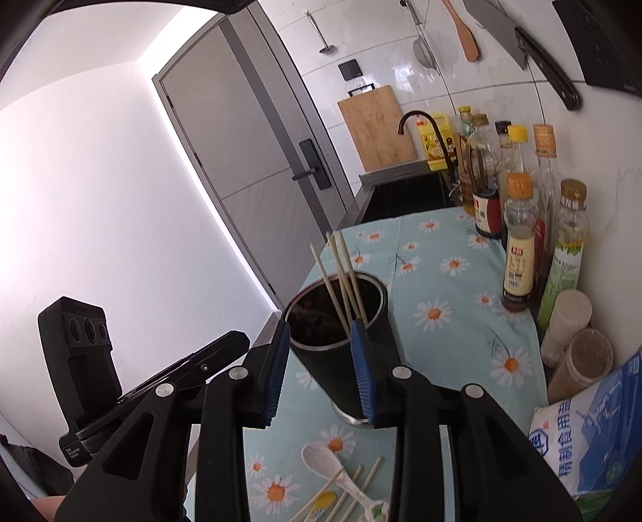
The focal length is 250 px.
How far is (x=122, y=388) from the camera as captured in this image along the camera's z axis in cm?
91.0

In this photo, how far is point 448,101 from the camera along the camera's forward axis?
76.6cm

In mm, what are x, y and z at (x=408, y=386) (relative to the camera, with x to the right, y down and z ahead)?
(30, 39, 70)

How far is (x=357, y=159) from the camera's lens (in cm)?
109.3

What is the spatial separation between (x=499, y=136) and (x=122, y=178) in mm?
1644

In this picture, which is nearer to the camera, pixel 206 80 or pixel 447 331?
pixel 447 331

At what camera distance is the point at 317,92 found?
93.5cm

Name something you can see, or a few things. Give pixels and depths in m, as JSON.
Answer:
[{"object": "daisy-print tablecloth", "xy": [454, 305], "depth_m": 0.353}, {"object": "white ceramic spoon", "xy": [331, 468], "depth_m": 0.222}]

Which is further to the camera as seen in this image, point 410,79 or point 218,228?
point 218,228

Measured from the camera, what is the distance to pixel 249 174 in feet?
4.453

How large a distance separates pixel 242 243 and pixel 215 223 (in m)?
0.249

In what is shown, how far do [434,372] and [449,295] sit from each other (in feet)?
0.487

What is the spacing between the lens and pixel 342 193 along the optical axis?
1.241 m

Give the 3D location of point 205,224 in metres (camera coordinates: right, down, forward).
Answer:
(-0.774, -0.287, 1.548)

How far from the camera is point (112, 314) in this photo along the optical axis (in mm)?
954

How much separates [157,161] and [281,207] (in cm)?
89.3

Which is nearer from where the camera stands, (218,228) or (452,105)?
(452,105)

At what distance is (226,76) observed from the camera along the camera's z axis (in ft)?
3.241
